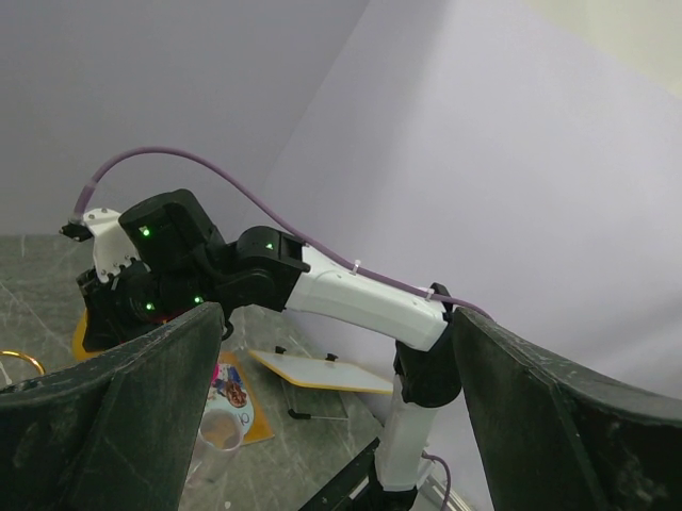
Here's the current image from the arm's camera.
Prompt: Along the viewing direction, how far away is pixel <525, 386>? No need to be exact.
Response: 9 centimetres

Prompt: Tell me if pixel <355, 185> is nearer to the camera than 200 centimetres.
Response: yep

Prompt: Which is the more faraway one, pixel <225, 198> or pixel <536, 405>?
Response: pixel <225, 198>

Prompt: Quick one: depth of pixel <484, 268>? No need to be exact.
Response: 88 centimetres

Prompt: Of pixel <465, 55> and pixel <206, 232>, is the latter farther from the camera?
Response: nope

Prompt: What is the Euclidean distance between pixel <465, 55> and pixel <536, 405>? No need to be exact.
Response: 94 centimetres

